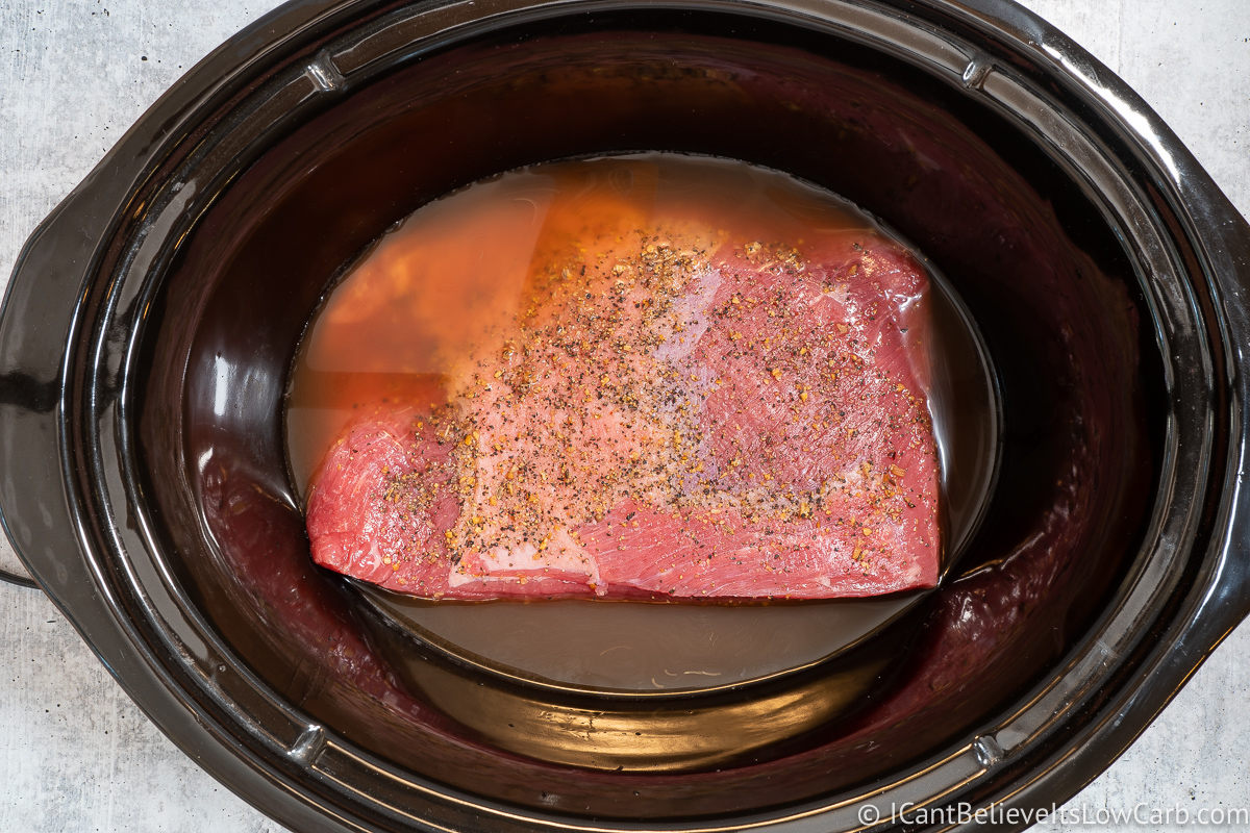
the red meat located at (663, 434) estimated length: 215 millimetres
depth of the red meat located at (663, 434): 293 millimetres
